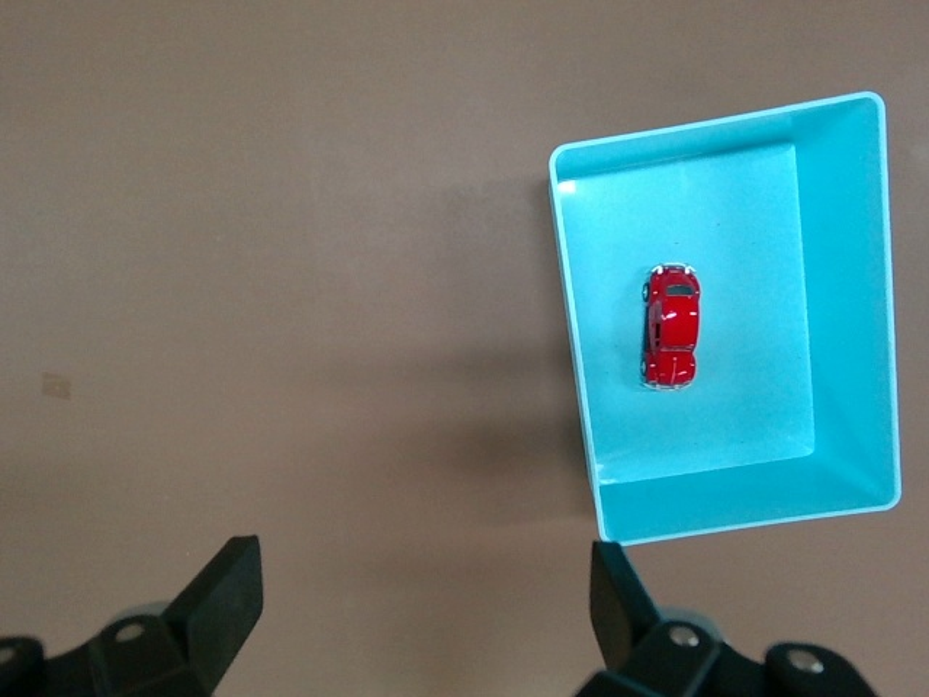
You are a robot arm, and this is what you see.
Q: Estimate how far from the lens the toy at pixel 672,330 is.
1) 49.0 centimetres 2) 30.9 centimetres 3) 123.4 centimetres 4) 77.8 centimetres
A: 1
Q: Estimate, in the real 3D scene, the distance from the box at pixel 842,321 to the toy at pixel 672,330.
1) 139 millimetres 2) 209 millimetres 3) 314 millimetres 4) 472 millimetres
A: 1
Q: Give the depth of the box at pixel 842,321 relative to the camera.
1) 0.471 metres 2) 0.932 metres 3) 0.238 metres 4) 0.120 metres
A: 1
